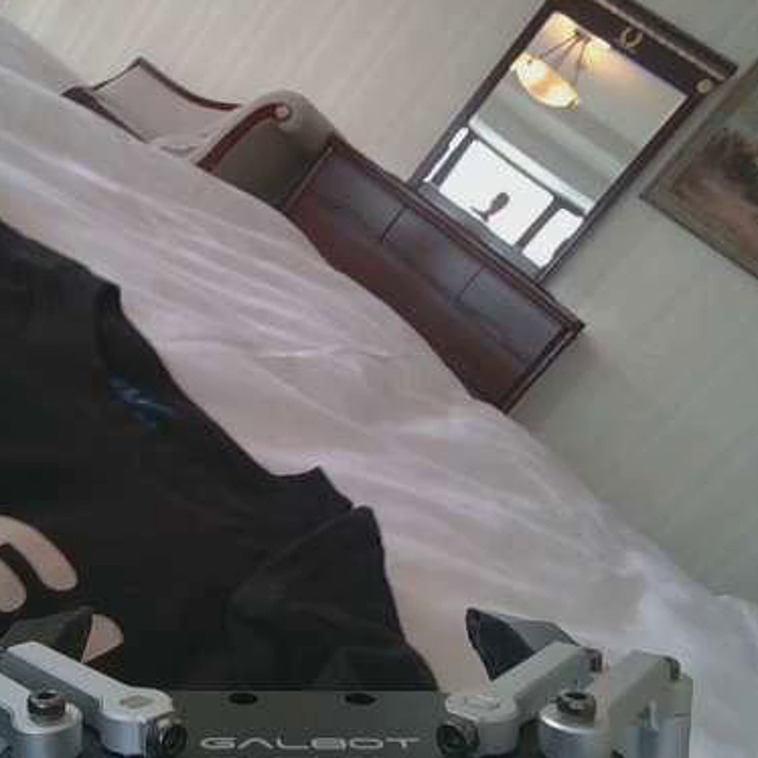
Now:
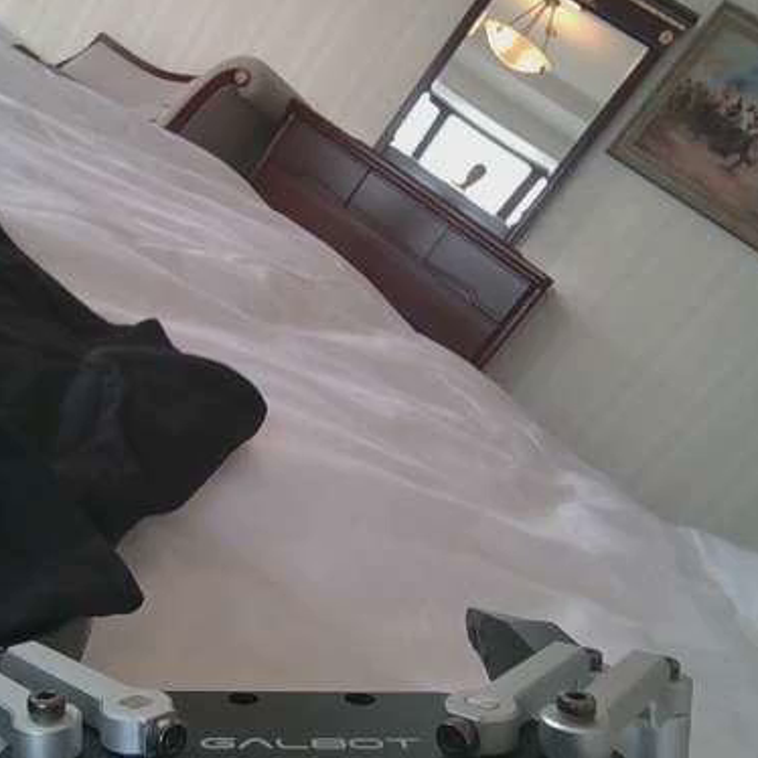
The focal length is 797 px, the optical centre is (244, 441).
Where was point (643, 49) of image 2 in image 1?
[681, 97]
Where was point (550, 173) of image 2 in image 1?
[579, 210]
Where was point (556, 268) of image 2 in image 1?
[587, 311]
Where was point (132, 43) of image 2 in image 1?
[169, 68]
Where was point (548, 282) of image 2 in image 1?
[579, 326]
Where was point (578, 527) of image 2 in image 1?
[664, 631]
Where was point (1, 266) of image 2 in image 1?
[185, 428]
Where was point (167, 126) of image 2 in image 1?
[207, 161]
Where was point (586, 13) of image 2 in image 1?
[622, 56]
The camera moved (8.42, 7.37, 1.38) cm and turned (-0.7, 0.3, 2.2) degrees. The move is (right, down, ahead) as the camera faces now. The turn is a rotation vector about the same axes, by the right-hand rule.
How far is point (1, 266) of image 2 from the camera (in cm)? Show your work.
In image 1: (185, 428)
Lens distortion: small
Without the rotation = (185, 428) rotated by (0.7, -0.3, -2.2) degrees = (180, 421)
Parallax in x = 180 - 1 = 179 px
Pixels from centre = 180 - 244 = -64 px
Depth = (focal length * move right - pixels from centre * move ahead) / parallax = (797 * 8.42 - (-64) * 1.38) / 179 = (6710.74 - (-88.32)) / 179 = 6799.06 / 179 = 38.0 cm
